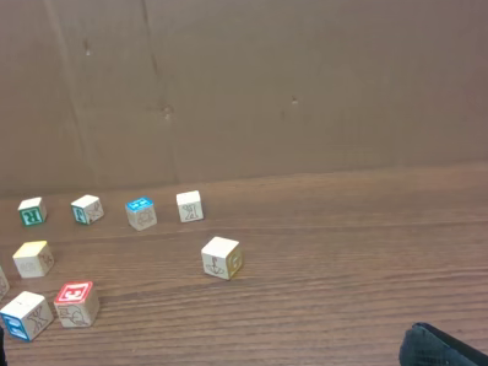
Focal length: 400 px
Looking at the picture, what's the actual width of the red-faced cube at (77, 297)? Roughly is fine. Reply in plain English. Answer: Measured across, the red-faced cube at (77, 297) comes to 4cm.
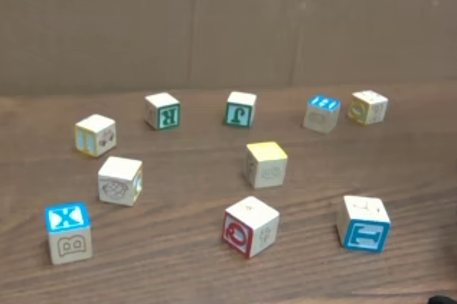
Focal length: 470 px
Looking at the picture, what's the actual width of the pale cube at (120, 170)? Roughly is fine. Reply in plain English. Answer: Measured across, the pale cube at (120, 170) comes to 4cm.
